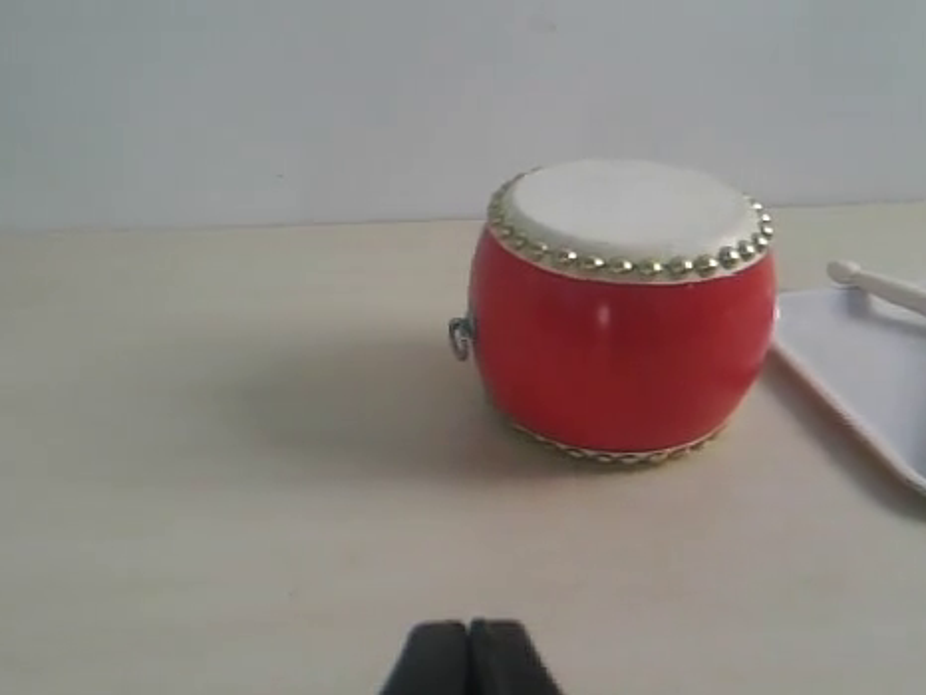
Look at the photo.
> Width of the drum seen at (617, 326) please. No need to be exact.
~13 cm
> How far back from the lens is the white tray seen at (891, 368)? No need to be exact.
~51 cm
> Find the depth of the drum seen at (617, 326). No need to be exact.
~39 cm
